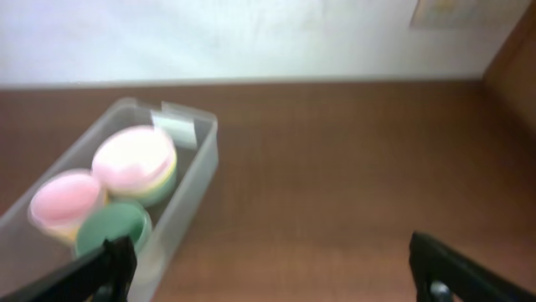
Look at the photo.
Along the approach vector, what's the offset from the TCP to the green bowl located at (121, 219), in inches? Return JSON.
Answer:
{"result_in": 7.0}
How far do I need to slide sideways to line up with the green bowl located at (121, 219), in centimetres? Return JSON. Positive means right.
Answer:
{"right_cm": -16.7}
